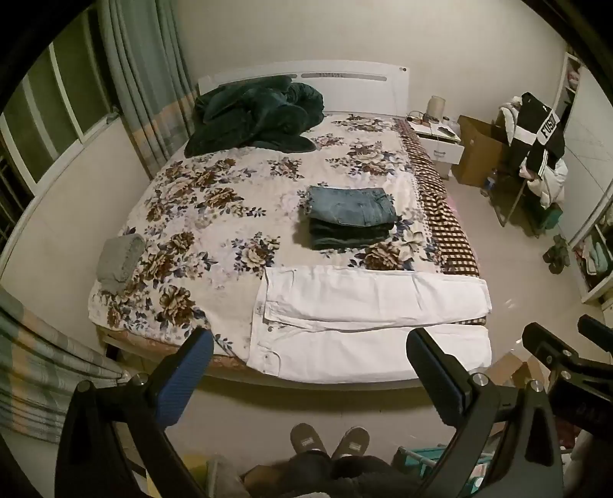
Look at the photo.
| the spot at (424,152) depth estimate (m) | 1.3 |
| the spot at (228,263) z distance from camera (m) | 0.9 |
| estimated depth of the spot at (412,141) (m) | 1.4 |
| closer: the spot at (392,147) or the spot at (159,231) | spot at (159,231) |
